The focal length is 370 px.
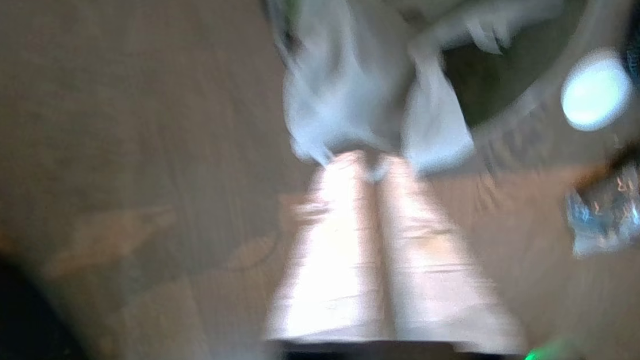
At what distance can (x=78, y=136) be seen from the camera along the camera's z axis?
1.746 feet

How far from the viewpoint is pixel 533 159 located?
2.293 ft

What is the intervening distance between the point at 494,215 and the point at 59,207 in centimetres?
77.8

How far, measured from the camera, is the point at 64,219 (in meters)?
0.59

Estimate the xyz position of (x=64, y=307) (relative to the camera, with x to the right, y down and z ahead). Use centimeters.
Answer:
(-44.5, 22.2, 66.1)

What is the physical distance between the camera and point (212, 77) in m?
0.53

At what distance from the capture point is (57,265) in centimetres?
62.2

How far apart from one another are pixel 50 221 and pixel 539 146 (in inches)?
33.22

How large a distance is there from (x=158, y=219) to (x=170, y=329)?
0.820 ft

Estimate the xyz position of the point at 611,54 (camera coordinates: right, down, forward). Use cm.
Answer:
(49.1, -21.1, 60.1)

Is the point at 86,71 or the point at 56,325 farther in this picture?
the point at 56,325

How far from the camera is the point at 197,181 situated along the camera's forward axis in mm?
593

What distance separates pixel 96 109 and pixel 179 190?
15.8 cm

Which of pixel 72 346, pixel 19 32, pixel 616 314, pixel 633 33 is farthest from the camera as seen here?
pixel 616 314

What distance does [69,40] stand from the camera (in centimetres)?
47.8

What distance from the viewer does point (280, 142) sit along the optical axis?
585 mm

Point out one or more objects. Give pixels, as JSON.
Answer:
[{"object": "small green light", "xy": [531, 359]}]

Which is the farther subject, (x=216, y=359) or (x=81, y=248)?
(x=216, y=359)
